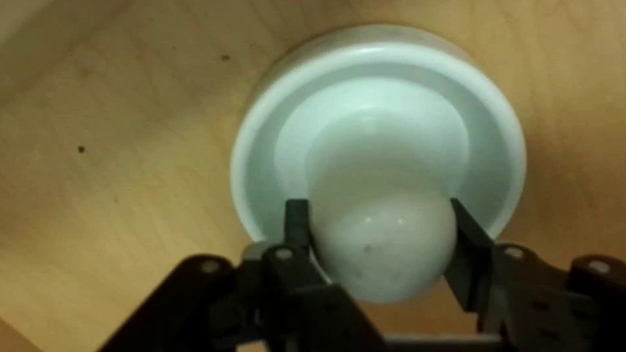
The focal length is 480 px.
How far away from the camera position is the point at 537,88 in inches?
6.85

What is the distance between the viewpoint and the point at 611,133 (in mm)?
182

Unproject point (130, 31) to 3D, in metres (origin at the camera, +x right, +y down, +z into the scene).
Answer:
(-0.065, -0.052, 0.168)

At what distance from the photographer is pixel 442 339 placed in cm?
9.9

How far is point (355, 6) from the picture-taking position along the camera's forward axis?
0.16m

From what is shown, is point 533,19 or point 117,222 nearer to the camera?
point 533,19

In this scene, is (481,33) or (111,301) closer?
(481,33)

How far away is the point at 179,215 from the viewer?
0.21 m

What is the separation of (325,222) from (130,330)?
66 mm

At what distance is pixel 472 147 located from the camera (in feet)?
0.57

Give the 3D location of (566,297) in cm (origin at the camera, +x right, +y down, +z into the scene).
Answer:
(5.4, 2.6, 10.6)

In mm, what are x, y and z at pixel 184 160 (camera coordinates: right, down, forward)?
(-52, -6, 193)

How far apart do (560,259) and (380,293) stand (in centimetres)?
11.0

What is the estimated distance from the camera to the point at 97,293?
23.2 cm

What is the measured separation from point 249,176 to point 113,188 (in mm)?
71

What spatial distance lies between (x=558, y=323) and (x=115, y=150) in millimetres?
165

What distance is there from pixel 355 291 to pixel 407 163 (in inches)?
1.71

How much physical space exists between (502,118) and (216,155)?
0.345 ft

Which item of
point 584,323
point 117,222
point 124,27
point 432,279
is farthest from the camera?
point 117,222

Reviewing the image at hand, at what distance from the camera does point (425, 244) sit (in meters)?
0.14

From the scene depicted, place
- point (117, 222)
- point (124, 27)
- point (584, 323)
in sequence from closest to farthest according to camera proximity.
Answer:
point (584, 323), point (124, 27), point (117, 222)

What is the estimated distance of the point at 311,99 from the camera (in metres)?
0.17

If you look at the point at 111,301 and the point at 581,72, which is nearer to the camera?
the point at 581,72
